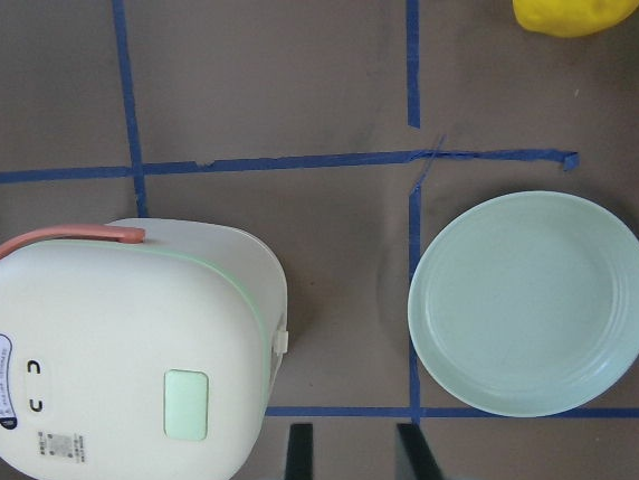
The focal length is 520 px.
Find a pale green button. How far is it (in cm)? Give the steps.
Location: (184, 386)
Endpoints: (164, 405), (207, 405)
Size in pixels = 207 - 164 = 43 px
Real size ~ 2.5 cm
Distance = focal length * real size / size in pixels = 520 * 2.5 / 43 = 30.2 cm
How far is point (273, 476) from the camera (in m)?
0.528
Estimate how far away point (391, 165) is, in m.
0.441
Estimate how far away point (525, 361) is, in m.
0.463
